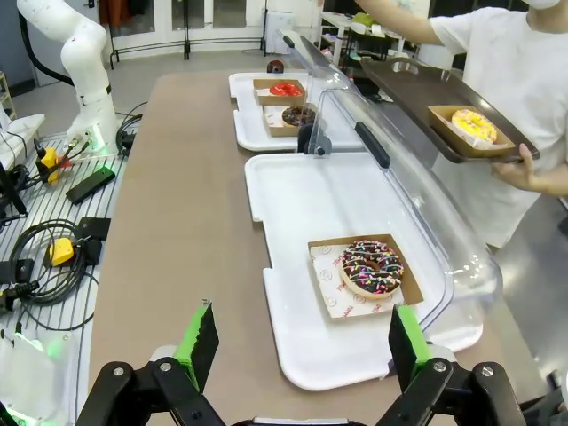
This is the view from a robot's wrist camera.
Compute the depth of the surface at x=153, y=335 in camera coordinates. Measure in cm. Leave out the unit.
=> 38.5
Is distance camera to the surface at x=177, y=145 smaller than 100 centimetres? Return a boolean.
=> True
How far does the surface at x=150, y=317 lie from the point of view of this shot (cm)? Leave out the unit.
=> 40.4
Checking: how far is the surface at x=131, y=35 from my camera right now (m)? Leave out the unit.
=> 3.676
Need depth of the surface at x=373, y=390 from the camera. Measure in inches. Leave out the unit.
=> 14.0
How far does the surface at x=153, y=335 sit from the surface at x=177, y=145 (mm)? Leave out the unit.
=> 454
